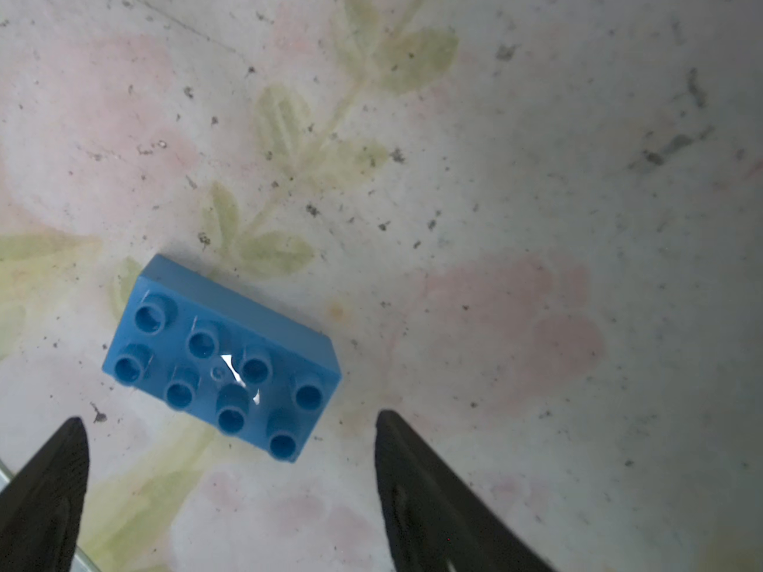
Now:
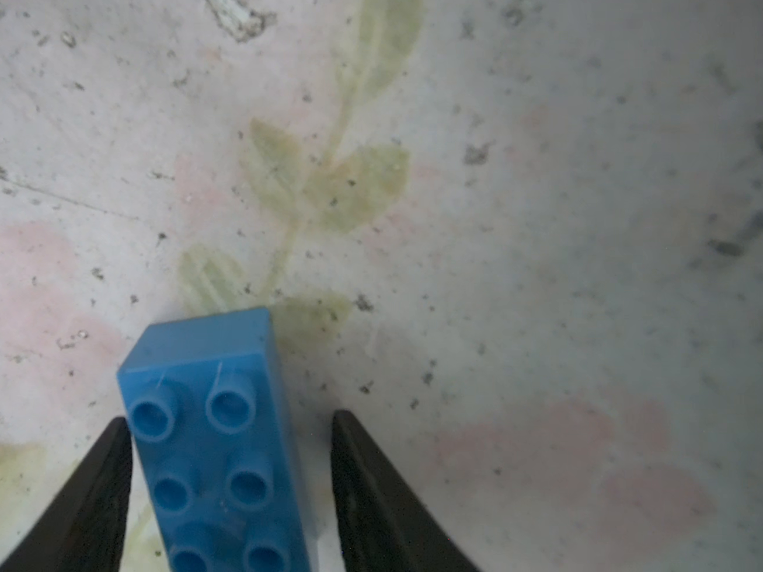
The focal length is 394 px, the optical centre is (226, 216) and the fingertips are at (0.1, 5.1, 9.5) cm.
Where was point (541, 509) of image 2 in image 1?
[489, 342]
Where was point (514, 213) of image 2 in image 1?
[521, 104]
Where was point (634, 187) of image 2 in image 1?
[605, 99]
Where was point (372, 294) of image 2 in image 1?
[406, 149]
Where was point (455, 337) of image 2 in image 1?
[458, 194]
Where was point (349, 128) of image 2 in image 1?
[419, 10]
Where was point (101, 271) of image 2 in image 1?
[192, 91]
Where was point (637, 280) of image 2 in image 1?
[592, 171]
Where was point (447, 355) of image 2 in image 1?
[450, 208]
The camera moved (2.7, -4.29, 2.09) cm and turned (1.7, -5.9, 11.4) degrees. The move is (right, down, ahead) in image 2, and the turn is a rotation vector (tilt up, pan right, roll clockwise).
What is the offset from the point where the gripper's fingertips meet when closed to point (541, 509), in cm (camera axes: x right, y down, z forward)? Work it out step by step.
Same point in image 1: (489, 342)
Lens distortion: small
With the camera's turn undone = (489, 342) rotated by (-1.7, 5.9, -11.4) degrees = (578, 302)
Shift in y = 302 - 509 = -207 px
Pixels from centre = 302 - 216 = 86 px
Depth = (focal length * move down - pixels from centre * move ahead) / shift = (394 * (-4.29) - 86 * 2.09) / (-207) = (-1690.26 - 179.74) / (-207) = -1870 / (-207) = 9.0 cm
Right of the camera ~ 7.3 cm
Down from the camera ~ 6.3 cm
Offset = (right, down, depth) - fingertips = (7.3, 6.3, 9.0) - (0.1, 5.1, 9.5) = (7.2, 1.2, -0.5) cm
Between the fingers? no
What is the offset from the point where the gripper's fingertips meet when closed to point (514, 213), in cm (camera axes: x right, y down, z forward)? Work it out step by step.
Same point in image 1: (521, 104)
Lens distortion: small
With the camera's turn undone = (521, 104) rotated by (-1.7, 5.9, -11.4) degrees = (556, 43)
Shift in y = 43 - 213 = -170 px
Pixels from centre = 43 - 216 = -173 px
Depth = (focal length * move down - pixels from centre * move ahead) / shift = (394 * (-4.29) - (-173) * 2.09) / (-170) = (-1690.26 - (-361.57)) / (-170) = -1328.69 / (-170) = 7.8 cm
Right of the camera = (x - centre x) * depth / focal length = (514 - 226) * 7.8 / 394 = 5.7 cm
Down from the camera = (y - centre y) * depth / focal length = (213 - 216) * 7.8 / 394 = -0.1 cm
Offset = (right, down, depth) - fingertips = (5.7, -0.1, 7.8) - (0.1, 5.1, 9.5) = (5.6, -5.2, -1.7) cm
Between the fingers? no
